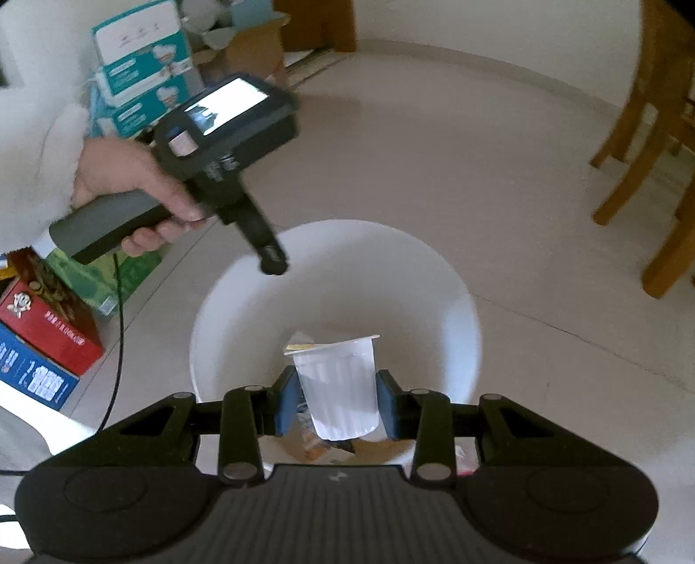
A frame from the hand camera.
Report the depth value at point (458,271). approx. 631 millimeters
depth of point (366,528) approx. 40 millimeters
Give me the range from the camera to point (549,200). approx. 749 millimeters
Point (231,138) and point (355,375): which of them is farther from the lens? point (231,138)
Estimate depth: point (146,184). approx. 176 millimeters
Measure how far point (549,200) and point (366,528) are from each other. approx. 940 millimeters
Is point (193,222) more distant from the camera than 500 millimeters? no
